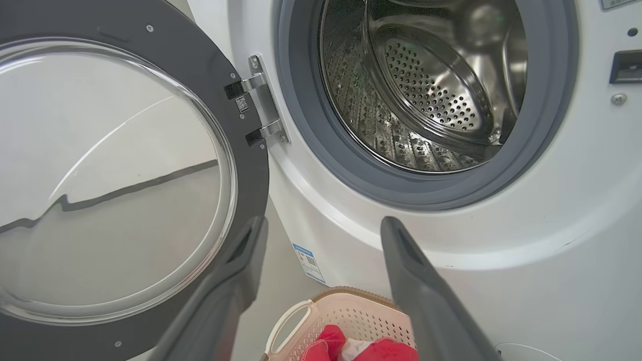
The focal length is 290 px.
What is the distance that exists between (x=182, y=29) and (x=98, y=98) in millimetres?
127

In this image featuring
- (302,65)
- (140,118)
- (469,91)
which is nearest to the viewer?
(140,118)

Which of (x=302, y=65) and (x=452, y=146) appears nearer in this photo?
(x=302, y=65)

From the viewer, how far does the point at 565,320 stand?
0.278 m

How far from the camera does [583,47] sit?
0.185 metres

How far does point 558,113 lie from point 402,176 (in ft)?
0.679

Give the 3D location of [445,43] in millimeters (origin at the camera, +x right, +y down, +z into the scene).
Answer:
(231, -252, 519)

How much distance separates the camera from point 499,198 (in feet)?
0.924

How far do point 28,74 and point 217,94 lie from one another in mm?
193

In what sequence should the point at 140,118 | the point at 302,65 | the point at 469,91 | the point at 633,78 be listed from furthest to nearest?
the point at 469,91, the point at 302,65, the point at 140,118, the point at 633,78

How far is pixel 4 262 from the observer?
26.2 cm

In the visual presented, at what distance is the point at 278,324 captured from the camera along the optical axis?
0.422 metres

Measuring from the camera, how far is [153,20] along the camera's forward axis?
1.049ft

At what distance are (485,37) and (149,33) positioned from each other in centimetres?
50.5

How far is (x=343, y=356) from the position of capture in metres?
0.413

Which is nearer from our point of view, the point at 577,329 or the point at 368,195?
the point at 577,329

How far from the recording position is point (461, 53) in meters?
0.515

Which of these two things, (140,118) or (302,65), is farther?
(302,65)

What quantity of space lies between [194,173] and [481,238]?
1.206 feet

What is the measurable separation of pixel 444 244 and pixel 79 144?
444 mm

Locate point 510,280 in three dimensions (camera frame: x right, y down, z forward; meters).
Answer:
(0.201, 0.106, 0.298)

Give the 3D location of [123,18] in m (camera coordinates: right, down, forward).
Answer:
(-0.219, -0.181, 0.302)

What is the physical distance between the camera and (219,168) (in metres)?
0.406
